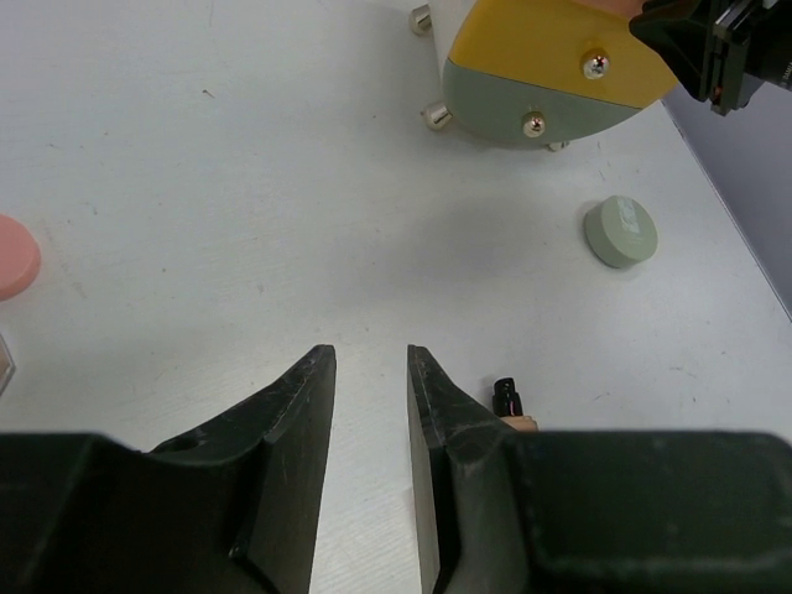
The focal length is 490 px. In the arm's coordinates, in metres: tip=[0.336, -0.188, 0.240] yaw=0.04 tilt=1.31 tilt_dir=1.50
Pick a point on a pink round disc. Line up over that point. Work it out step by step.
Pink round disc: at (20, 256)
Where the gripper would land: (261, 441)
Error right in the picture: about -0.165 m
Error up in the picture: about 0.103 m
Picture right, in the arm's axes = (cos(yaw), sin(yaw)) = (cos(0.04), sin(0.04)) = (0.999, 0.040)
Picture up, in the arm's axes = (-sin(yaw), cos(yaw)) = (-0.040, 0.999)
Move = error right * picture right + error up * picture up = -0.165 * (0.999, 0.040) + 0.103 * (-0.040, 0.999) = (-0.169, 0.096) m
Goal = tip + move = (0.336, -0.188) + (-0.169, 0.096) = (0.167, -0.092) m
Length of the move = sqrt((-0.169)^2 + 0.096^2) = 0.194 m
Lined up to begin with (within 0.02 m)? 0.194 >= 0.02, so no
